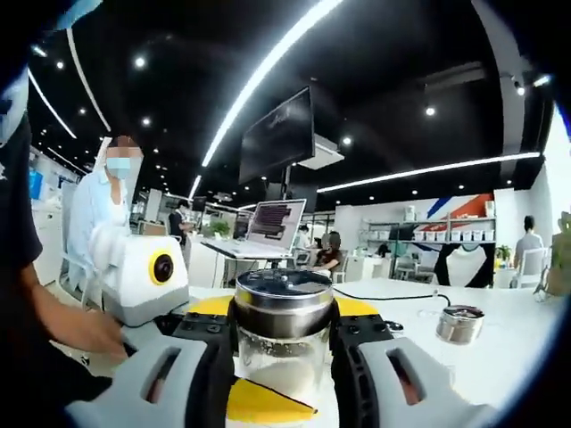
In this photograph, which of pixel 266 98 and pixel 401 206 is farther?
pixel 401 206

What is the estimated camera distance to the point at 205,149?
4.240m

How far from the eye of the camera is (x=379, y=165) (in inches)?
151.53

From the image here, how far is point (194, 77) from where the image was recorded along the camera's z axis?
2.038 m

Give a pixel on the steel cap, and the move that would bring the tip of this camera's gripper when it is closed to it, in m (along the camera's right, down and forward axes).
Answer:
(285, 299), offset (-0.011, -0.016, -0.047)

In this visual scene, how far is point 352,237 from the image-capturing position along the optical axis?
5351 mm

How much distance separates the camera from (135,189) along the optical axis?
4187mm

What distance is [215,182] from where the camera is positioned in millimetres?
6112

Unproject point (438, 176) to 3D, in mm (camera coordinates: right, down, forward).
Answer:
(3956, -932, 3547)

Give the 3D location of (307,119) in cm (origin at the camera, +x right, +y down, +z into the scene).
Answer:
(9.3, -36.8, 67.4)

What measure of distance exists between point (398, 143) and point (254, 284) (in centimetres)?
381.9

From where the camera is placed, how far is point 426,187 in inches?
164.21

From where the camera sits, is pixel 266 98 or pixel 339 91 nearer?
pixel 339 91

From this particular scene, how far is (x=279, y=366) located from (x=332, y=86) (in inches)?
110.79

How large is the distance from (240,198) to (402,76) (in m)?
5.651

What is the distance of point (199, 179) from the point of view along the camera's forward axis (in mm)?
5948

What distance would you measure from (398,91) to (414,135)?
109.3 cm

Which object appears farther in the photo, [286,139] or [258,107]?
[258,107]
